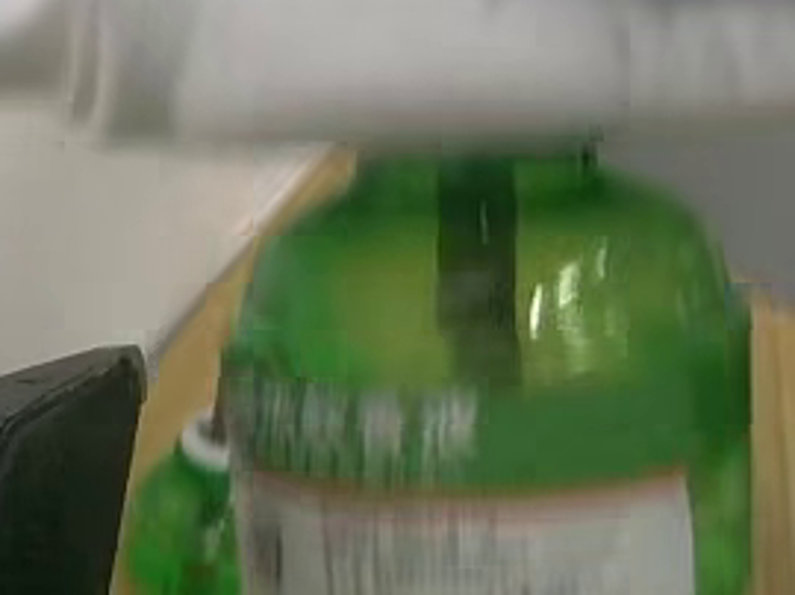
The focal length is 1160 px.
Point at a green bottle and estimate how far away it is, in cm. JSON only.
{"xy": [504, 490], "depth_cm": 9.0}
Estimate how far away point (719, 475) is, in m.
0.100
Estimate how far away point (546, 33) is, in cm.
7.5
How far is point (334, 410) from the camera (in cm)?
9.1
